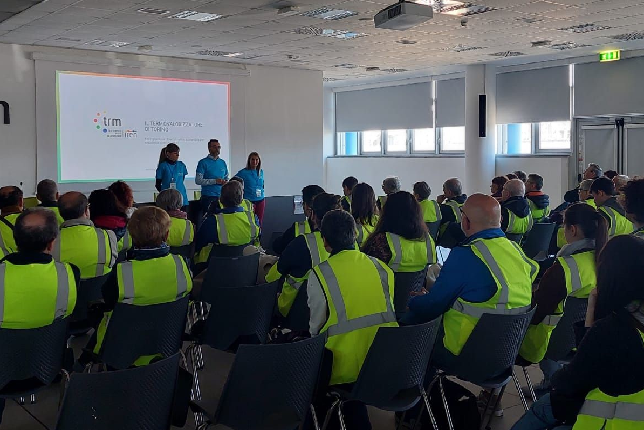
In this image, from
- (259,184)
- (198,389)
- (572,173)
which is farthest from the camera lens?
(572,173)

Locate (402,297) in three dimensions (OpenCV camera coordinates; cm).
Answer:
(53, 54, 437)

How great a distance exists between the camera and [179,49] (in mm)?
11433

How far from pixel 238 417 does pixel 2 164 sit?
9.62 metres

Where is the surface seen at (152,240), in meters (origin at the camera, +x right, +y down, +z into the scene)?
(-0.88, 0.13, 3.51)

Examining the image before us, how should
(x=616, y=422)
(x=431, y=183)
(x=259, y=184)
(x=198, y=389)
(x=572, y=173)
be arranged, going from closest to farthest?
(x=616, y=422) → (x=198, y=389) → (x=259, y=184) → (x=572, y=173) → (x=431, y=183)

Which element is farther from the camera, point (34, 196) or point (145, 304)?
point (34, 196)

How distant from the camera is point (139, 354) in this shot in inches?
133

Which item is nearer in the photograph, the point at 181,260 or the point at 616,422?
the point at 616,422

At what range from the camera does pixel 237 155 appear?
13.4 metres

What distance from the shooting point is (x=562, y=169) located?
42.6 ft

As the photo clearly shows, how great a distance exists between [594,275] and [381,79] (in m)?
13.4

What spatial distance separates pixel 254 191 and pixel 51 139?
3.76 m

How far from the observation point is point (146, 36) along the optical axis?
10234 millimetres

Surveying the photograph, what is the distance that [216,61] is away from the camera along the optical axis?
1286 centimetres

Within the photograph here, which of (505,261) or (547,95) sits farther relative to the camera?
(547,95)

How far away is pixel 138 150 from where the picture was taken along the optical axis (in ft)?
39.9

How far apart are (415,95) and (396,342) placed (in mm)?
13764

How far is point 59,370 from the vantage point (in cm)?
320

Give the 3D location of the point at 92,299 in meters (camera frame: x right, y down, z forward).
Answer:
(-1.45, 0.54, 4.29)

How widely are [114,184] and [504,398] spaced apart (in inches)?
135

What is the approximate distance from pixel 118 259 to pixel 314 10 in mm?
4532

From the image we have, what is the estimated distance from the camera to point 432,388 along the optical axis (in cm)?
348
